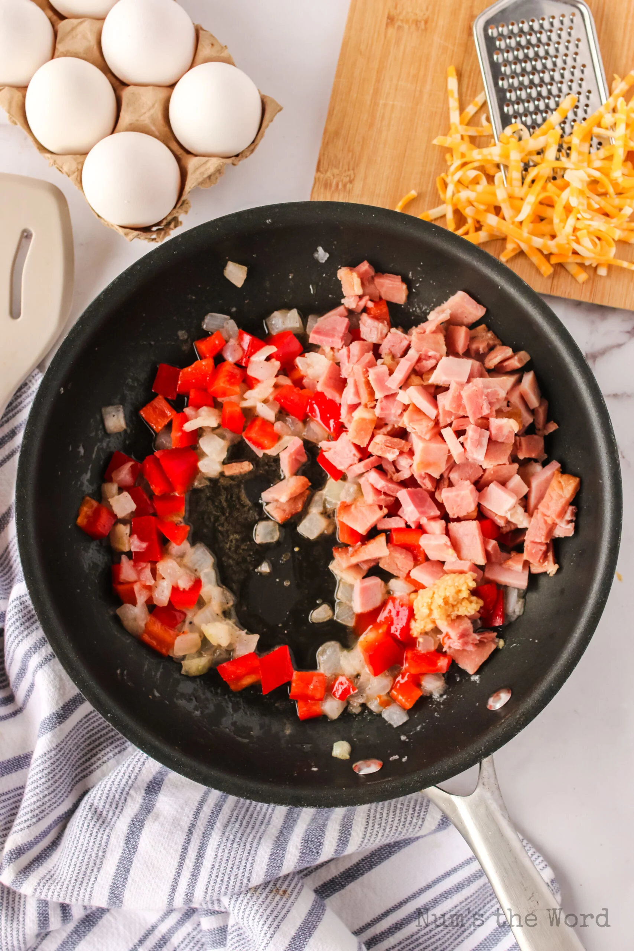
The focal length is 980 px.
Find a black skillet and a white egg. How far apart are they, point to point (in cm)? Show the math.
Black skillet: at (231, 512), depth ~ 45.9 cm
White egg: at (131, 179), depth ~ 42.2 cm
Gap in the image plane ~ 15.1 cm
Depth gap = 45.9 - 42.2 = 3.7 cm
Straight-line distance = sqrt(gap in the image plane**2 + depth gap**2) = sqrt(15.1**2 + 3.7**2) = 15.5 cm
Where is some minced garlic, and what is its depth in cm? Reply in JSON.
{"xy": [444, 602], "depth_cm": 41.5}
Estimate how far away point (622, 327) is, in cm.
46.8
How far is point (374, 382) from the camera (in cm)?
42.9
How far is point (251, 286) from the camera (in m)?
0.463
